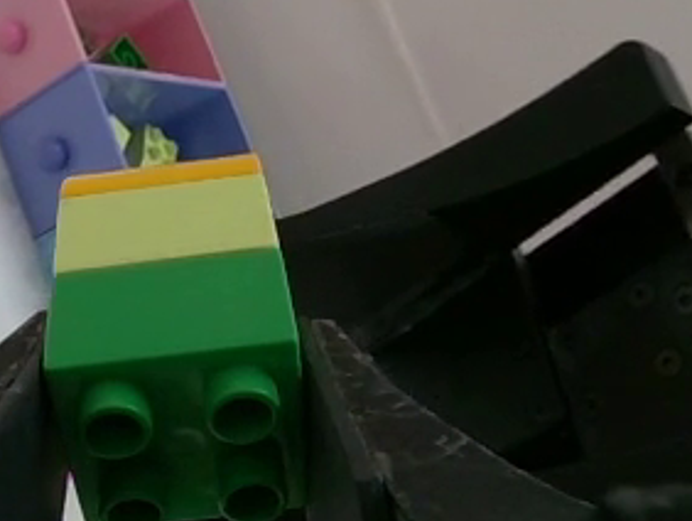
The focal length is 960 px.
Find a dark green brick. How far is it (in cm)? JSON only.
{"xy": [170, 367], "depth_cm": 12.3}
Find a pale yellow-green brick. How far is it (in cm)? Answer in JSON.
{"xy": [165, 227], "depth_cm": 14.1}
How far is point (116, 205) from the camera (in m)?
0.147
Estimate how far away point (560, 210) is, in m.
0.198
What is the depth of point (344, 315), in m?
0.214
